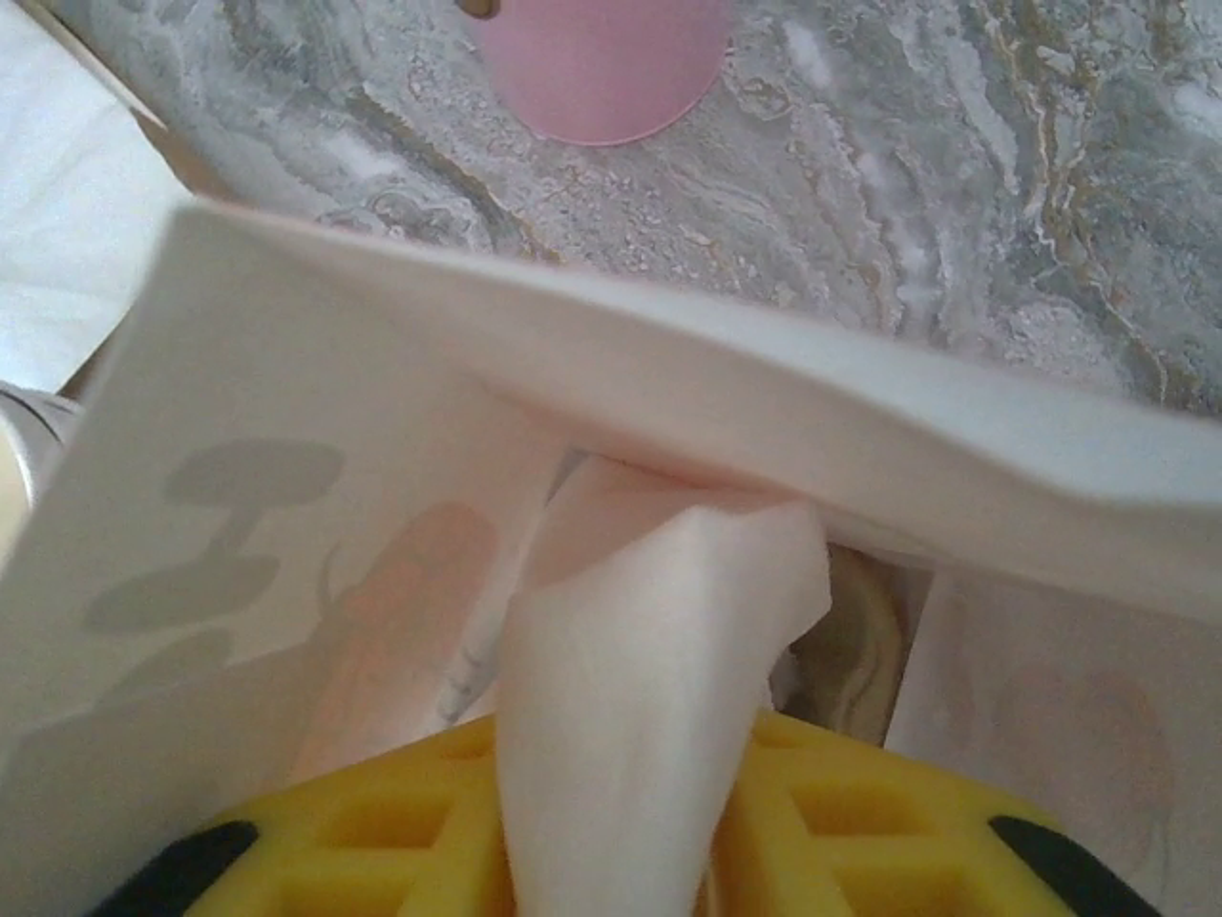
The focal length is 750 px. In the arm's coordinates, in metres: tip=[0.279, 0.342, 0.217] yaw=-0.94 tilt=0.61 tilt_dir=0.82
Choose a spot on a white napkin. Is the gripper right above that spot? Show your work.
White napkin: at (86, 186)
Spot straight below the gripper: (685, 632)
Gap right in the picture: about -0.248 m
Gap up in the picture: about 0.188 m
Picture right, in the arm's axes = (cos(yaw), sin(yaw)) = (cos(-0.94), sin(-0.94)) = (0.590, -0.808)
Picture up, in the arm's axes = (-sin(yaw), cos(yaw)) = (0.808, 0.590)
Move = gap right * picture right + gap up * picture up = -0.248 * (0.590, -0.808) + 0.188 * (0.808, 0.590) = (0.006, 0.311) m
New position = tip + move = (0.279, 0.342) + (0.006, 0.311) = (0.285, 0.653) m
Length of the move = sqrt(0.006^2 + 0.311^2) = 0.311 m
Lined up (within 0.02 m)? 0.311 >= 0.02, so no
